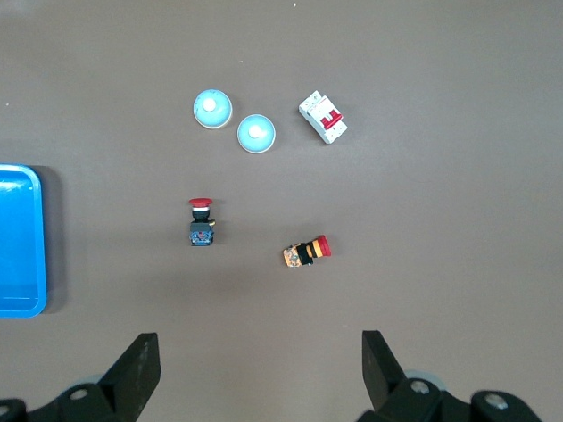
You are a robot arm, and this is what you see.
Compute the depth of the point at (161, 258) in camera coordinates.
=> Depth: 61.0 cm.
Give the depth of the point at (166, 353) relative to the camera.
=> 62.7 cm from the camera.
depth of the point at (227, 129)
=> Roughly 58.8 cm.
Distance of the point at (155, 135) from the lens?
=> The point at (155, 135) sits about 58.9 cm away.
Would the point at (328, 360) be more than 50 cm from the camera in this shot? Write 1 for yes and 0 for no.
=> 1
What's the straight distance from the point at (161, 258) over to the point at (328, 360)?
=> About 35.4 cm apart.
